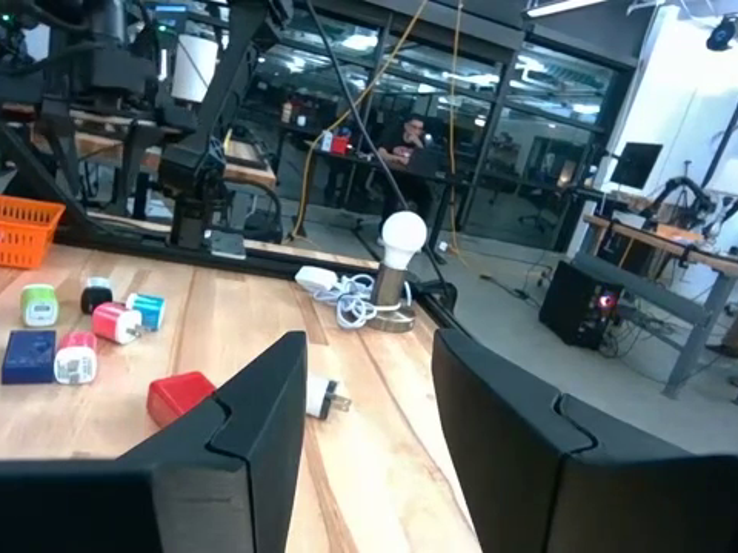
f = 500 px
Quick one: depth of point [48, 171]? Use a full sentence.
The z-distance from the camera to point [48, 171] is 662 mm.
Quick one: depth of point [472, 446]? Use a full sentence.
The z-distance from the camera to point [472, 446] is 87 mm.
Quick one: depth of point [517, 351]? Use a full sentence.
The z-distance from the camera to point [517, 351] is 2880 mm.
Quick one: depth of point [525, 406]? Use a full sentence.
The z-distance from the camera to point [525, 406] is 73 mm.
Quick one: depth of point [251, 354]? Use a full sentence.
The z-distance from the camera to point [251, 354] is 515 mm.
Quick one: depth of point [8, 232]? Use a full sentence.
The z-distance from the camera to point [8, 232] is 538 mm.
